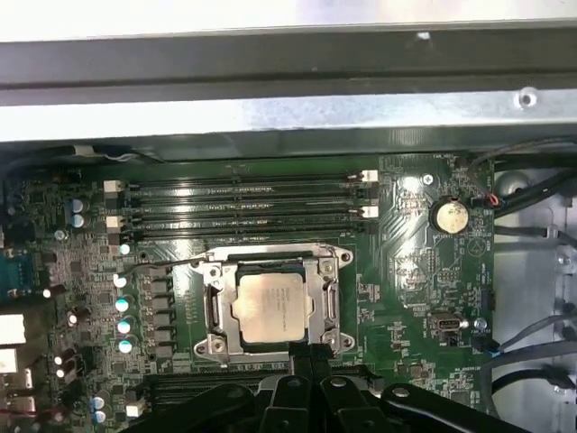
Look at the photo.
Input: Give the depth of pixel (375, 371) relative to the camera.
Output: approximately 23.5 cm
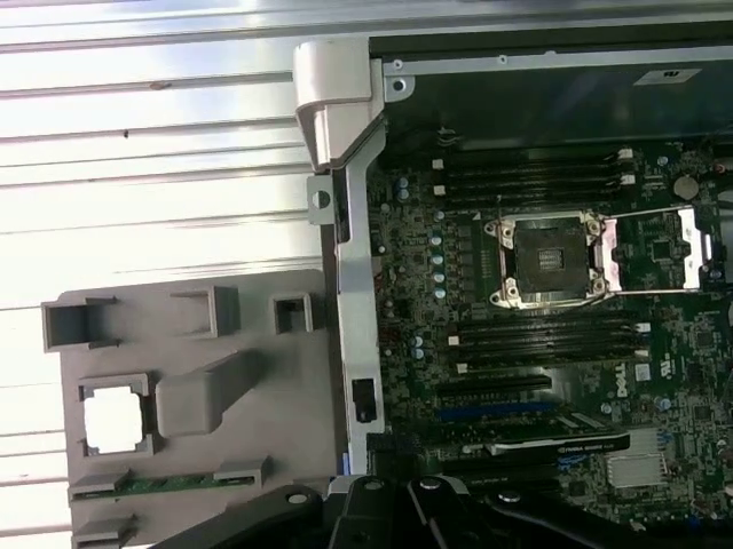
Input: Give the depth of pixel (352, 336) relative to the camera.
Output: approximately 20.5 cm
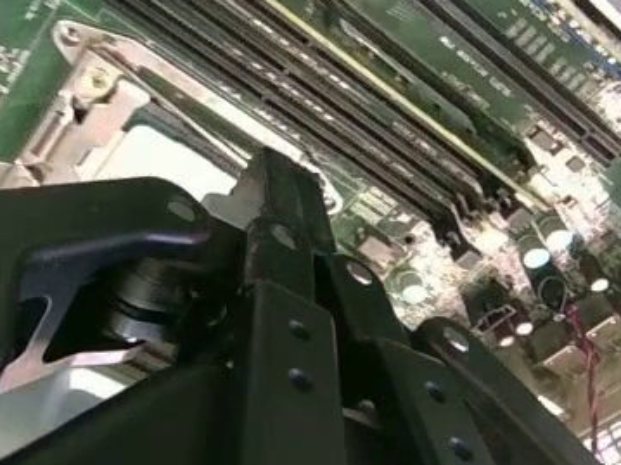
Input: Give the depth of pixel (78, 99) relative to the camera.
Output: approximately 19.4 cm
